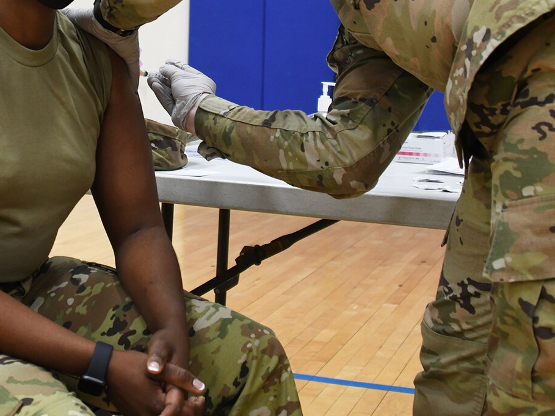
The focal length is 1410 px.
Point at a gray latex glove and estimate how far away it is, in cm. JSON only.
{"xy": [108, 36], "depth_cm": 231.9}
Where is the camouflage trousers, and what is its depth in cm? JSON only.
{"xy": [507, 350], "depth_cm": 184.6}
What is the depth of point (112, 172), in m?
2.313
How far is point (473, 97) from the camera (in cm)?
190.3
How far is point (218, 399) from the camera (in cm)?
213.7
